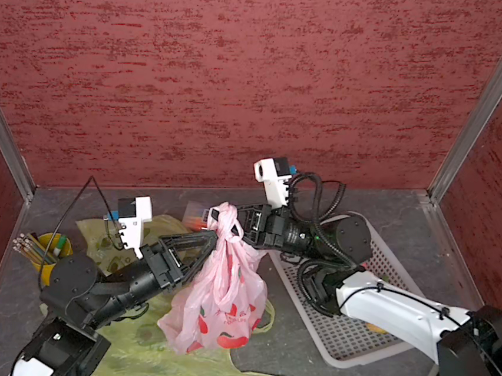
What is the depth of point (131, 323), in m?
0.95
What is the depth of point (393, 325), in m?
0.57
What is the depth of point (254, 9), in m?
0.86
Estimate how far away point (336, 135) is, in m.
1.11
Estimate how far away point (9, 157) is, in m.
1.14
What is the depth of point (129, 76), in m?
0.98
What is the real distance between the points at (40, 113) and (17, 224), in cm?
33.7
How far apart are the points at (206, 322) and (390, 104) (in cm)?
72.8
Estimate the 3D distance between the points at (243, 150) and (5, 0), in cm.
63.1
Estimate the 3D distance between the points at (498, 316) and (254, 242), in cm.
31.4
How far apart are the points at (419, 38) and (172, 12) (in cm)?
53.1
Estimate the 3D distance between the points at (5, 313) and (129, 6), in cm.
72.7
